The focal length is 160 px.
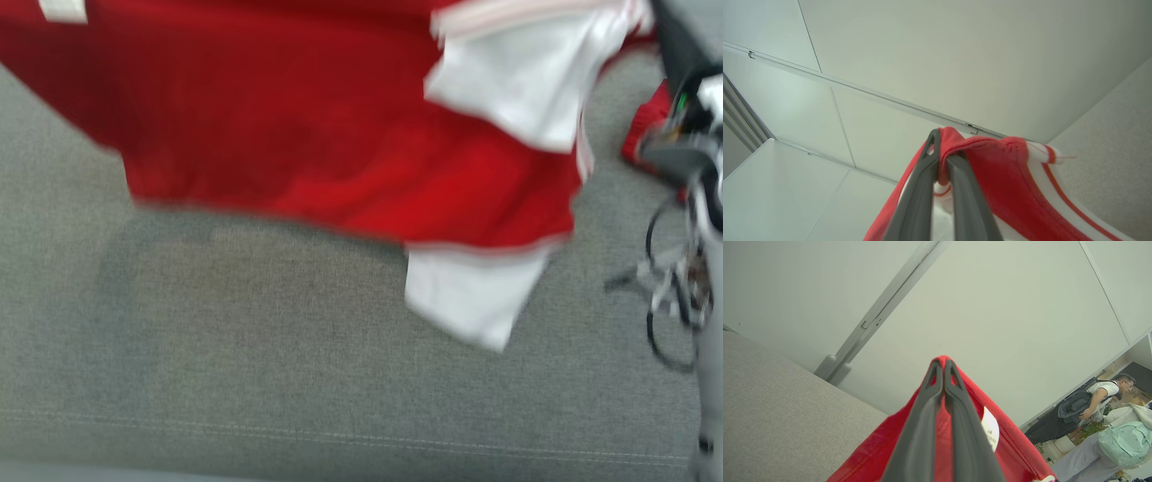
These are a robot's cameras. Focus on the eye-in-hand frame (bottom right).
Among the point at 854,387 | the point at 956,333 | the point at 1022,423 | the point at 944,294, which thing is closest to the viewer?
the point at 944,294

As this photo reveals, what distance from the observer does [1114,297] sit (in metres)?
0.612

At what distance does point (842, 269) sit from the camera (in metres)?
0.507

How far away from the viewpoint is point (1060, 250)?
1.748ft

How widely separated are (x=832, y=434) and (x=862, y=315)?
407 mm

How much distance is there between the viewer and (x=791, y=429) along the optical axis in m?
0.273

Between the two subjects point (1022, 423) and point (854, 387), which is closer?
point (854, 387)

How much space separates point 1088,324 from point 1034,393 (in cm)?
37.5

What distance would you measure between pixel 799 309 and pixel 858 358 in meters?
0.263

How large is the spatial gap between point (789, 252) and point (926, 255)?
41.8 cm

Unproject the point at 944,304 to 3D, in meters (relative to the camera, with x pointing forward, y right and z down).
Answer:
(0.599, 0.024, -0.189)

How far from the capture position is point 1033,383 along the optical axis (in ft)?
2.523

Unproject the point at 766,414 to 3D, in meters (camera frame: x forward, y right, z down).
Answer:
(0.263, -0.296, 0.101)

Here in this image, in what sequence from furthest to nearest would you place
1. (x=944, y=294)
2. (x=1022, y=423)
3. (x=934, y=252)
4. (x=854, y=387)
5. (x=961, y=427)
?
(x=1022, y=423), (x=854, y=387), (x=944, y=294), (x=934, y=252), (x=961, y=427)

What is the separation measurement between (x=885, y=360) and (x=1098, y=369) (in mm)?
977

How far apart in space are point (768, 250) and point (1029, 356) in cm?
99.5

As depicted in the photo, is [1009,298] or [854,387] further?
[854,387]

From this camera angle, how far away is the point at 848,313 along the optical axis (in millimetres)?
575

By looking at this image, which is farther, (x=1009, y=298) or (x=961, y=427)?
(x=1009, y=298)

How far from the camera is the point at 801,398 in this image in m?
0.328

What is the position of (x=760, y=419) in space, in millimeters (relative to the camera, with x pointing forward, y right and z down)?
(253, -296, 105)

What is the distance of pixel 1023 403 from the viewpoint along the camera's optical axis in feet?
2.705

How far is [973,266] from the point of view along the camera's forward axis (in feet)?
1.766
